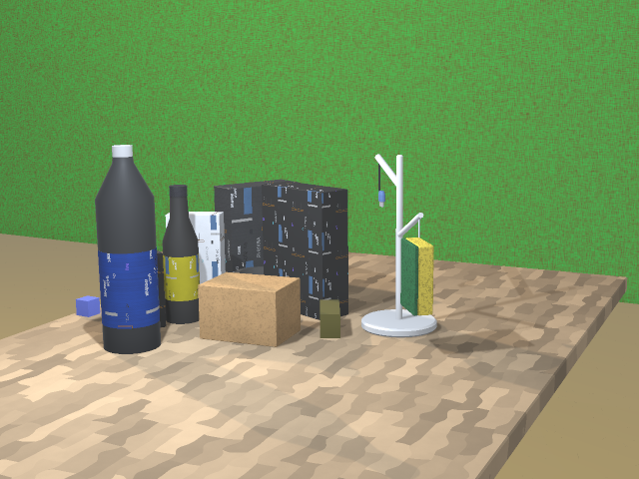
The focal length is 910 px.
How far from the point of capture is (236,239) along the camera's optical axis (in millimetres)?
1728

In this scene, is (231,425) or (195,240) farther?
(195,240)

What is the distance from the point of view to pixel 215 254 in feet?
5.210

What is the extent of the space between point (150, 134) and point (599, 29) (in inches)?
106.47

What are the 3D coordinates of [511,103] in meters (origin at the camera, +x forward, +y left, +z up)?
(4.414, -0.934, 0.662)

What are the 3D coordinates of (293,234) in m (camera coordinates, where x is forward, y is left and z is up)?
(1.564, 0.046, 0.009)

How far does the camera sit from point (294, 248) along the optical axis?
1568 millimetres

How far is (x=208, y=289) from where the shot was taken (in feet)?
4.671

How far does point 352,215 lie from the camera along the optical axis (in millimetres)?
4943

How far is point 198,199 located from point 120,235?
13.532ft

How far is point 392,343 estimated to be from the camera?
1.409 m

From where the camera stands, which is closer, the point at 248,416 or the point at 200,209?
the point at 248,416

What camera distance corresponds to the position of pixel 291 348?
139.0 cm

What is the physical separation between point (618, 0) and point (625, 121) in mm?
543

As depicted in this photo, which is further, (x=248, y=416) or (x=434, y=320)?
(x=434, y=320)

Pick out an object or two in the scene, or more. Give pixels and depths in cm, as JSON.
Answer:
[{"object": "block", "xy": [88, 306], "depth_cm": 157.6}]

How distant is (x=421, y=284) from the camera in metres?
1.322

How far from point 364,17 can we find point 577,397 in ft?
7.950
